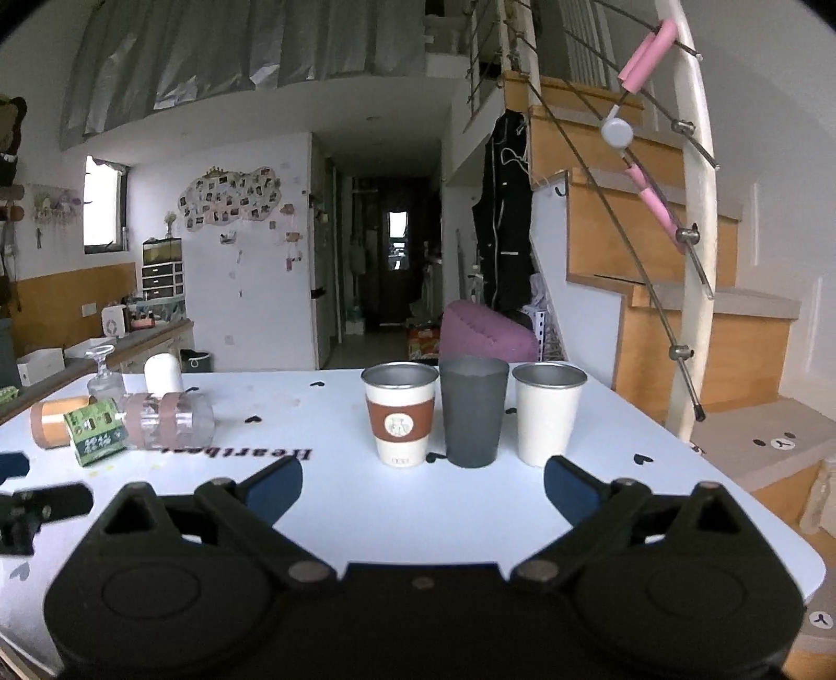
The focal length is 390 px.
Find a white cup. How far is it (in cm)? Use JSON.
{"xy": [402, 388], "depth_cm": 37.6}
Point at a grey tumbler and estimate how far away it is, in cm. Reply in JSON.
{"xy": [474, 383], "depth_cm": 38.0}
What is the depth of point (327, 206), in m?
3.213
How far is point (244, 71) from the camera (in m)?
1.468
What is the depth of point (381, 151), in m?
3.225
